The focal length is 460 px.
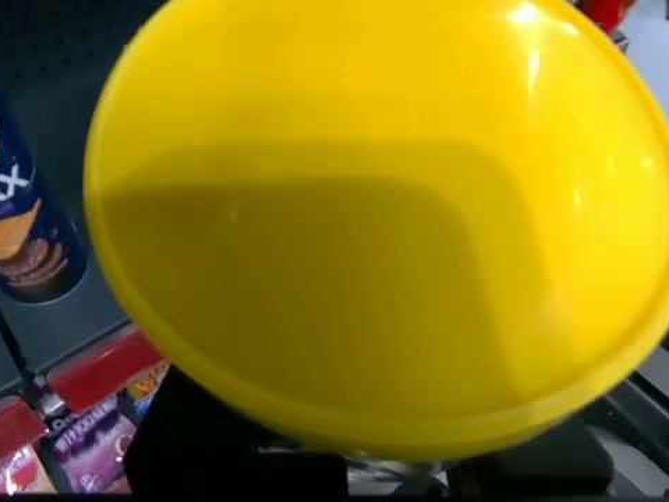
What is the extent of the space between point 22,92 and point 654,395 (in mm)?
714

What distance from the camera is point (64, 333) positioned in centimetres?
31.8

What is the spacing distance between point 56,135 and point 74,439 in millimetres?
446

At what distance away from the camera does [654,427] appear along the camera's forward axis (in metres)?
0.481

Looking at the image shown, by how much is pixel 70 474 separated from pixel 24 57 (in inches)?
21.02

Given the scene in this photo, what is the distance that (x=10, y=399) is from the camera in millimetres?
288

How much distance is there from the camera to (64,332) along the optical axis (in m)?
0.319

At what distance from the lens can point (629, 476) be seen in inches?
17.64

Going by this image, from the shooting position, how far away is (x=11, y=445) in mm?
304

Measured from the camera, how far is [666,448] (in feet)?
1.551

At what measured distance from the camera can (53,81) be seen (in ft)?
1.482

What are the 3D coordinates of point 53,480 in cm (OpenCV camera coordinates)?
(-38.7, 31.7, 60.4)

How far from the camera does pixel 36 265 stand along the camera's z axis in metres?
0.292

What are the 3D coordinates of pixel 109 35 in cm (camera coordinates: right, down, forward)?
(-23.6, -22.6, 46.8)

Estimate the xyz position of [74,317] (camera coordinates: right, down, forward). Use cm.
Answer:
(-19.1, 4.9, 32.6)

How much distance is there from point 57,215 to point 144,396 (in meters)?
0.454
